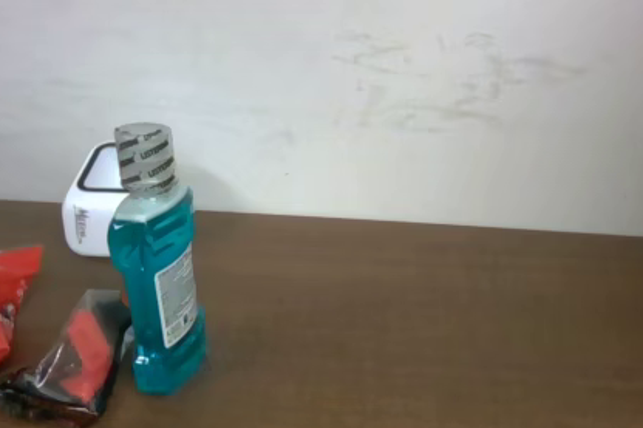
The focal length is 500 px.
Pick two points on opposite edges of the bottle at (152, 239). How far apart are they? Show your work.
Actual size ≈ 17.6 cm
Opposite edges: (141, 124), (167, 393)
Size in pixels = √((167 − 141)² + (393 − 124)²) = 270 px
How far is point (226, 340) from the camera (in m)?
0.41
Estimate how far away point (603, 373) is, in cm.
38.5
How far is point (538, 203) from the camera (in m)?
0.61
